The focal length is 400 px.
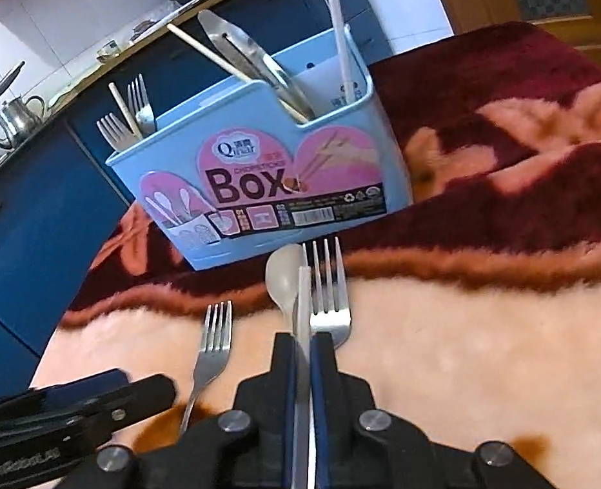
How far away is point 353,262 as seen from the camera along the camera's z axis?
22.9 cm

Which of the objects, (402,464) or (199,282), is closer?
(402,464)

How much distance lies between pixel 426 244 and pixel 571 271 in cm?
8.2

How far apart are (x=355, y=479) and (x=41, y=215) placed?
80.2 cm

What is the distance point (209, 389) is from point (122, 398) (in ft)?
0.198

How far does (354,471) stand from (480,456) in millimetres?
26

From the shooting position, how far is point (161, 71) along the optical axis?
0.811 meters

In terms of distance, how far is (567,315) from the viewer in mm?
137

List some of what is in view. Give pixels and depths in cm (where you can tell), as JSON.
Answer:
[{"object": "light blue utensil box", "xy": [271, 177], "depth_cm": 24.2}, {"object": "beige spoon", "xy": [282, 273], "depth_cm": 24.5}, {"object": "steel fork", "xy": [210, 350], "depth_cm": 23.1}, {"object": "white chopstick", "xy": [301, 415]}]

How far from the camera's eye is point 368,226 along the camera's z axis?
0.247 meters

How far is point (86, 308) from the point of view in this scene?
1.214ft

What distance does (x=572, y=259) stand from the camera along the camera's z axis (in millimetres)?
153

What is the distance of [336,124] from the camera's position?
0.215m

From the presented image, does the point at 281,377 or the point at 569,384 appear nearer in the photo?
the point at 281,377

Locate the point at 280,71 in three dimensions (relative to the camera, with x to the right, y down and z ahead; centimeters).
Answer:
(-1.4, -11.8, 25.3)

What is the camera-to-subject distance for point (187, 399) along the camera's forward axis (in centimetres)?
21.2

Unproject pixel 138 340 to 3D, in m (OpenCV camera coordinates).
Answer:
(-0.122, 0.073, 0.276)

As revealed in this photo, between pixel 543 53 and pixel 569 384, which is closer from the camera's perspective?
pixel 569 384
